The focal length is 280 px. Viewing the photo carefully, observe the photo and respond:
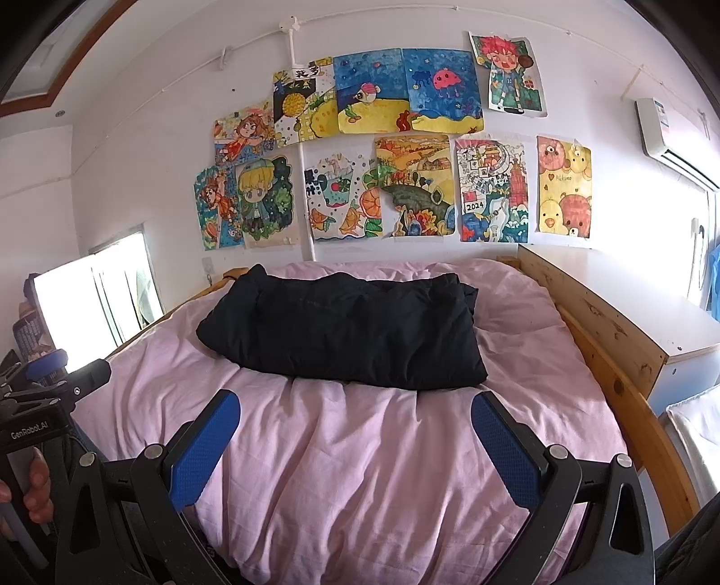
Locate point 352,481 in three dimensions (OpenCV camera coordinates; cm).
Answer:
(-0.5, 17.6, 24.7)

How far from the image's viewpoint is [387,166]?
84.6 centimetres

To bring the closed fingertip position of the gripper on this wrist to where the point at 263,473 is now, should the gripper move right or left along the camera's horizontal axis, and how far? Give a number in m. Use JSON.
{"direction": "left", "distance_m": 0.107}

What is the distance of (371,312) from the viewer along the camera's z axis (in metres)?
0.441

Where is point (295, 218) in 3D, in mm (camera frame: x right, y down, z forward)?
(-229, -345, 981)

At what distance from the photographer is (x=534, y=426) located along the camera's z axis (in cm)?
26.5

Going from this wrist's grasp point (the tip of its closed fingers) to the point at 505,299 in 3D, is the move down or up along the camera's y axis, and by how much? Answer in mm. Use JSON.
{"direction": "up", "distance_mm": 64}

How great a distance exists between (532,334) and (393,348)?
0.970 ft

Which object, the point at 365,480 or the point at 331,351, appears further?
the point at 331,351

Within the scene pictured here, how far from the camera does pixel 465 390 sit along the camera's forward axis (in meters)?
0.363

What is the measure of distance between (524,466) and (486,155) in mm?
980

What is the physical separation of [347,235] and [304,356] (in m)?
0.645

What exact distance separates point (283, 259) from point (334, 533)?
99.1 cm

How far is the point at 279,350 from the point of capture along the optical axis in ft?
1.433

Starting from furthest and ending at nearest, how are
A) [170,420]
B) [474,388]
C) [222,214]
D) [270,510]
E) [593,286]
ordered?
[222,214]
[593,286]
[474,388]
[170,420]
[270,510]

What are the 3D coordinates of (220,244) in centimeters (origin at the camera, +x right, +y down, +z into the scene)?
(-59.5, -29.2, 108.3)

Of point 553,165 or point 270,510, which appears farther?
point 553,165

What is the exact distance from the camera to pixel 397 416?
337 mm

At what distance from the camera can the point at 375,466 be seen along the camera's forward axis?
0.265 meters

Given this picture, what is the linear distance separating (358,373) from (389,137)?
0.795 m

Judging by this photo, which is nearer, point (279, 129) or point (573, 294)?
point (573, 294)

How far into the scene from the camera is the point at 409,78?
2.241 ft

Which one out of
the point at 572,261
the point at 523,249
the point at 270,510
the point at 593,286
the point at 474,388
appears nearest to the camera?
the point at 270,510

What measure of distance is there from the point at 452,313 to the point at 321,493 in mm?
324

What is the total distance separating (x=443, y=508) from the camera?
20.6 centimetres

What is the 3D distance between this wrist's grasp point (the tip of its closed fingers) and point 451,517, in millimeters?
196

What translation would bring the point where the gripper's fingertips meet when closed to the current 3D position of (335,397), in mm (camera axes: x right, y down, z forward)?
(-30, 83, 238)
